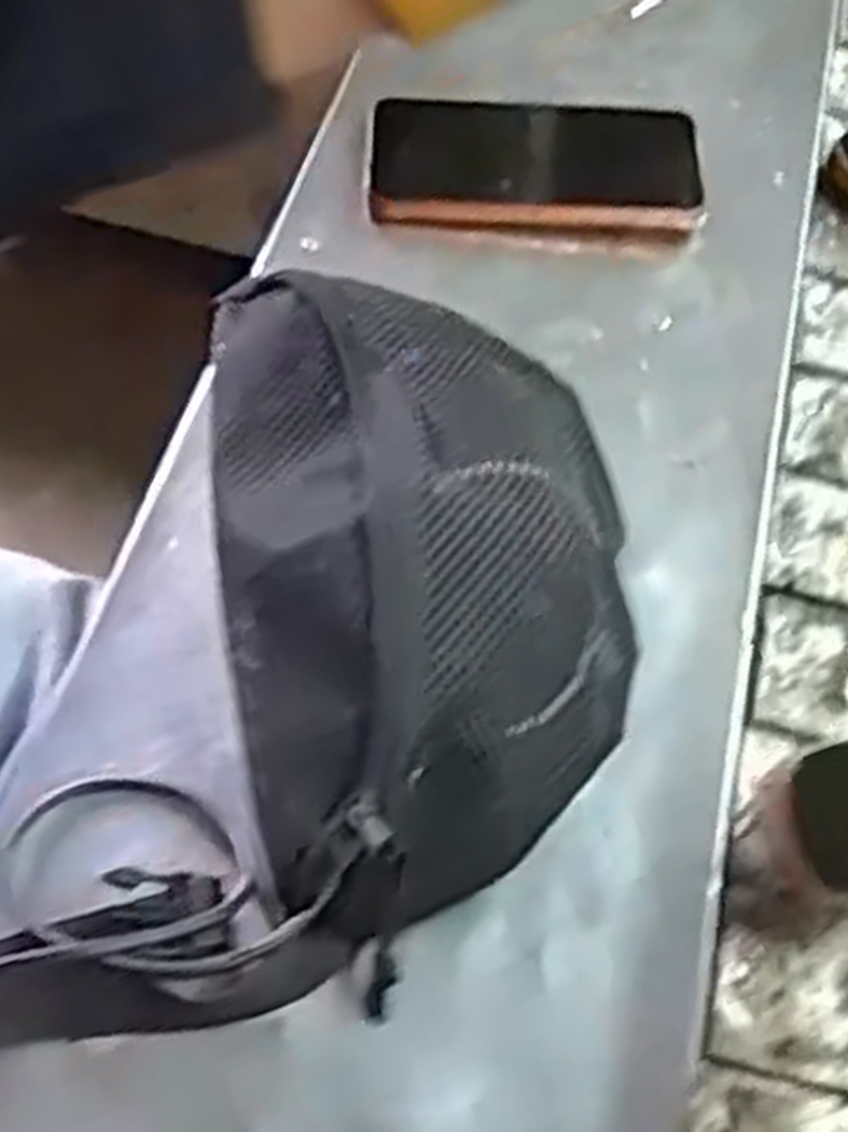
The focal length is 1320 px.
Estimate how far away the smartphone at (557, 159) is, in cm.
64.7
